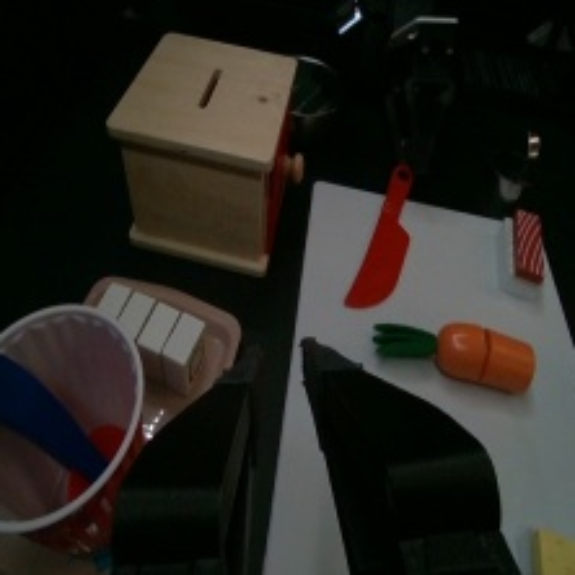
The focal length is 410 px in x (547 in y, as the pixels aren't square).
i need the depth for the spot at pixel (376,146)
550 mm
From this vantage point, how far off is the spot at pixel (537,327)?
413 mm
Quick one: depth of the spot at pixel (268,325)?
382 mm
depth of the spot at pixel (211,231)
396 mm
